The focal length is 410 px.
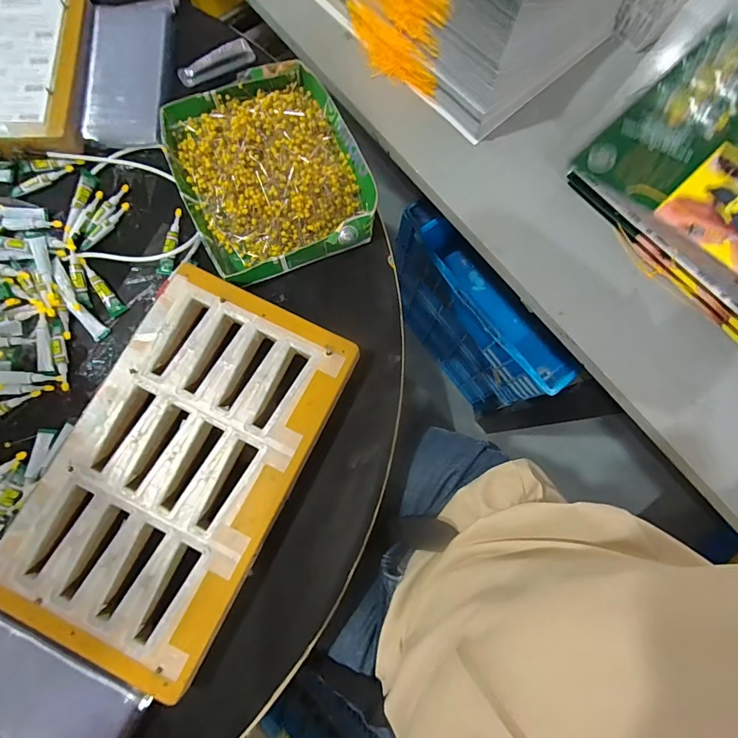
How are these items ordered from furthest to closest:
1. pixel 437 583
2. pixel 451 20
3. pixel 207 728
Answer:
pixel 451 20 → pixel 207 728 → pixel 437 583

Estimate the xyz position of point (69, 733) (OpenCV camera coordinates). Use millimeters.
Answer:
(-270, 329, 368)

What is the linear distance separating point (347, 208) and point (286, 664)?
1.694 ft

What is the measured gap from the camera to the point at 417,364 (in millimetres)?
1255

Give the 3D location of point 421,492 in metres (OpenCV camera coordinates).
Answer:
(0.065, 0.153, 0.507)

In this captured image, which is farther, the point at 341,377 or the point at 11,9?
the point at 11,9

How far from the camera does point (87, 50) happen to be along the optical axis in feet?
1.76

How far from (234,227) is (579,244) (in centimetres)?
43.4

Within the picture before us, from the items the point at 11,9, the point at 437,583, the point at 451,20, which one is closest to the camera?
the point at 437,583

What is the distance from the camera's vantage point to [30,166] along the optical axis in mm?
519

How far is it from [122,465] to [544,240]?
0.55 metres

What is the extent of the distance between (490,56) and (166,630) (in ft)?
2.23

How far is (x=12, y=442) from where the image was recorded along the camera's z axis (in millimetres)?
450

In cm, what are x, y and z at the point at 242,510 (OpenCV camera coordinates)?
(-12.7, 14.2, 40.8)

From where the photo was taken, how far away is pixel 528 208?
1.777 feet

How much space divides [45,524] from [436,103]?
671 millimetres

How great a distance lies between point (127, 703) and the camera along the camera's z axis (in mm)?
375

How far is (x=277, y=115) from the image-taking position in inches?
19.46

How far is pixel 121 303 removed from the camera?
492mm

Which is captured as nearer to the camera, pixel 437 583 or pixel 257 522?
pixel 437 583

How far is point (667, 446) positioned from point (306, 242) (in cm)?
49.0

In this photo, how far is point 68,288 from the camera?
0.48 metres

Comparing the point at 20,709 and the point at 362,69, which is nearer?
the point at 20,709
